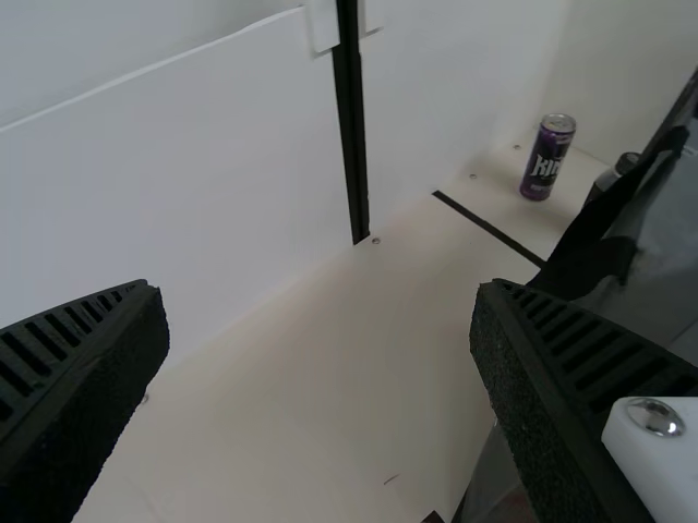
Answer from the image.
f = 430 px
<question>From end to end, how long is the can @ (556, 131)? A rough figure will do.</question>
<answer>Approximately 155 millimetres</answer>
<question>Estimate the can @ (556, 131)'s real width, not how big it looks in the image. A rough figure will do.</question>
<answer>Approximately 52 millimetres</answer>
